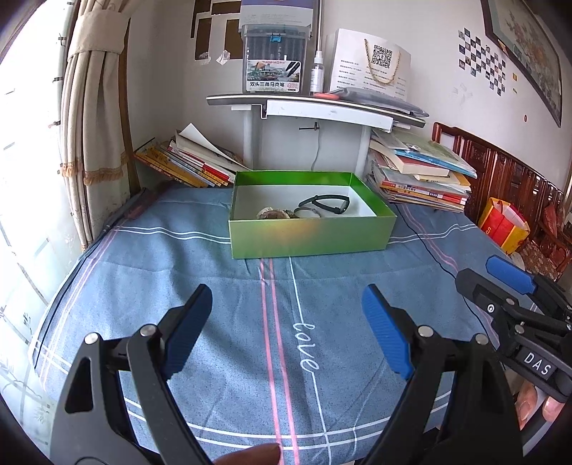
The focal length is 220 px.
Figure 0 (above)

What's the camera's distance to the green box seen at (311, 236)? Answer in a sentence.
In this image, the depth of the green box seen at (311, 236) is roughly 33.4 cm.

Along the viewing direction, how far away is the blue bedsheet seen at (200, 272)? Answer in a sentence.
The distance between the camera and the blue bedsheet seen at (200, 272) comes out to 31.0 cm.

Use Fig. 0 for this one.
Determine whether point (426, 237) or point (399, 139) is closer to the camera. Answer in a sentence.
Checking point (426, 237) against point (399, 139), the one with less depth is point (426, 237).

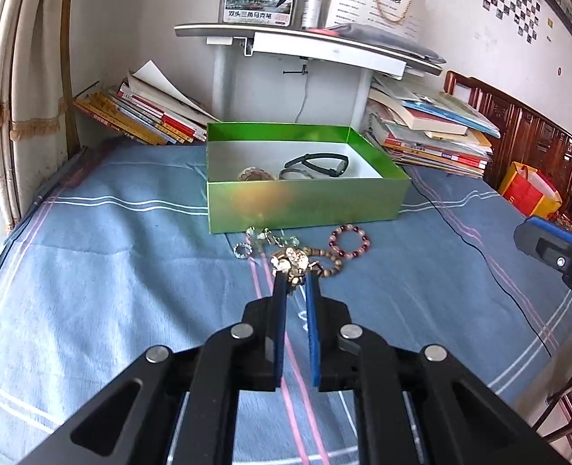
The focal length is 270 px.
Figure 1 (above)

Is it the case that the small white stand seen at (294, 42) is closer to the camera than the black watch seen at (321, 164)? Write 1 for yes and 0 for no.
1

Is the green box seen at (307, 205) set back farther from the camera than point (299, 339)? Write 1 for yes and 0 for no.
1

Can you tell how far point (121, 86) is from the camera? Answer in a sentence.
Point (121, 86) appears at a camera distance of 38.8 cm.

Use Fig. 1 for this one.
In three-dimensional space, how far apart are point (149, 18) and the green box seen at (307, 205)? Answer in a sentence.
distance from point (149, 18) to the green box seen at (307, 205) is roughly 56.7 cm

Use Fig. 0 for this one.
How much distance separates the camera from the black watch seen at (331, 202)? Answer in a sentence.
The black watch seen at (331, 202) lies at roughly 49.5 cm from the camera.

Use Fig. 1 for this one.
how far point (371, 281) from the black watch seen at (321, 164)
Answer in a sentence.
The actual distance between point (371, 281) and the black watch seen at (321, 164) is close to 26.1 cm.

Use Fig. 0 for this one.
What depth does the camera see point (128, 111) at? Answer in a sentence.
Point (128, 111) appears at a camera distance of 38.5 cm.

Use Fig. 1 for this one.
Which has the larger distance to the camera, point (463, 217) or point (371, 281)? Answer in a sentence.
Measured from the camera, the farther of point (463, 217) and point (371, 281) is point (463, 217).

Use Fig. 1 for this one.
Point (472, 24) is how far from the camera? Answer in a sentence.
The camera is separated from point (472, 24) by 52.8 cm.

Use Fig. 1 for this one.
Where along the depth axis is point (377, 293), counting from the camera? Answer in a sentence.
Looking through the camera, point (377, 293) is about 28.7 cm away.

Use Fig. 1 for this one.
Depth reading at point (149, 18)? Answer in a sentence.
Point (149, 18) sits 42.0 cm from the camera.

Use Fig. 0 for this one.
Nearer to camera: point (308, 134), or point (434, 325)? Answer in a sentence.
Of point (308, 134) and point (434, 325), the lower depth value goes to point (434, 325).

